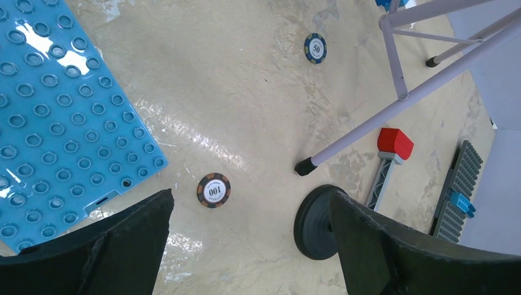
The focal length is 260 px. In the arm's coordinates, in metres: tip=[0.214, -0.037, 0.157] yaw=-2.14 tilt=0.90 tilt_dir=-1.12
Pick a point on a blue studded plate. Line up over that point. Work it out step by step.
Blue studded plate: at (62, 123)
Where the gripper would land: (174, 159)
Gap right in the picture ≈ -0.089 m
Gap up in the picture ≈ 0.038 m
Picture right, in the arm's axes = (cos(yaw), sin(yaw)) = (cos(-2.14), sin(-2.14)) = (-0.539, -0.842)
Picture up, in the arm's axes = (-sin(yaw), cos(yaw)) = (0.842, -0.539)
Move = gap right × picture right + gap up × picture up = -0.089 × (-0.539, -0.842) + 0.038 × (0.842, -0.539) = (0.080, 0.054) m
Goal = tip + move = (0.214, -0.037) + (0.080, 0.054) = (0.294, 0.017) m
Distance to move = √(0.080² + 0.054²) = 0.097 m
Already lined up (within 0.02 m)? 0.097 ≥ 0.02, so no
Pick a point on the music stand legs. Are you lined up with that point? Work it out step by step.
Music stand legs: at (356, 132)
Where the gripper would land: (174, 159)
Gap right in the picture ≈ 0.193 m
Gap up in the picture ≈ 0.029 m
Picture right, in the arm's axes = (cos(yaw), sin(yaw)) = (cos(-2.14), sin(-2.14)) = (-0.539, -0.842)
Picture up, in the arm's axes = (-sin(yaw), cos(yaw)) = (0.842, -0.539)
Move = gap right × picture right + gap up × picture up = 0.193 × (-0.539, -0.842) + 0.029 × (0.842, -0.539) = (-0.080, -0.178) m
Goal = tip + move = (0.214, -0.037) + (-0.080, -0.178) = (0.134, -0.215) m
Distance to move = √((-0.080)² + (-0.178)²) = 0.195 m
Lined up (within 0.02 m)? 0.195 ≥ 0.02, so no
